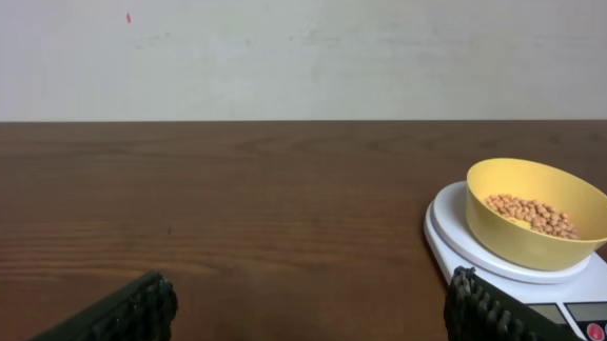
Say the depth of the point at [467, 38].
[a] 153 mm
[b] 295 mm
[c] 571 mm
[c]
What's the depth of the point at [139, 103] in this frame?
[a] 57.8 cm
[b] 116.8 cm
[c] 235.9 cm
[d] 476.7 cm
[a]
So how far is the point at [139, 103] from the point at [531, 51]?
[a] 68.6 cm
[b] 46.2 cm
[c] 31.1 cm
[a]
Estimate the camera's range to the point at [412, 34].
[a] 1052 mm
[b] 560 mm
[b]
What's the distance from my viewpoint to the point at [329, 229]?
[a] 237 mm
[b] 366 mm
[b]
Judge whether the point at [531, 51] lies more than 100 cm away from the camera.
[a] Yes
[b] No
[b]
